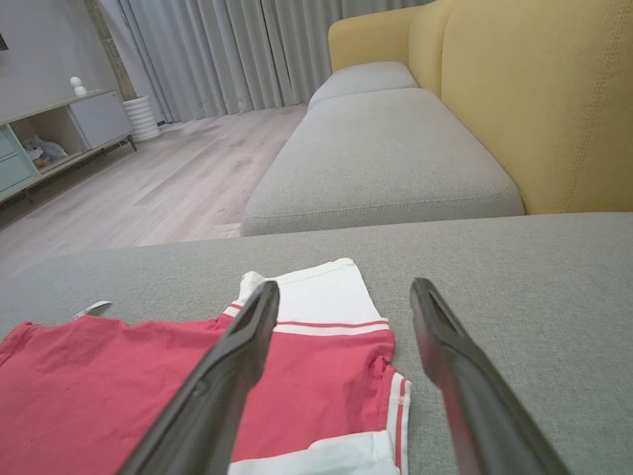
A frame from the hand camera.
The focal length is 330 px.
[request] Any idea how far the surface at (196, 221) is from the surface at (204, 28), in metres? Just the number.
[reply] 2.858
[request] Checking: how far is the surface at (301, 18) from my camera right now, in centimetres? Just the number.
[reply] 328.7
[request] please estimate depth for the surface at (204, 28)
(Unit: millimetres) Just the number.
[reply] 3451
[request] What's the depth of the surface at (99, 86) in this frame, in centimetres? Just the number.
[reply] 304.1
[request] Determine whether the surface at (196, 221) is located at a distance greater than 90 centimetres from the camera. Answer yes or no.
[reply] Yes
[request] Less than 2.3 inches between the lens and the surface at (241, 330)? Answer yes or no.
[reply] No
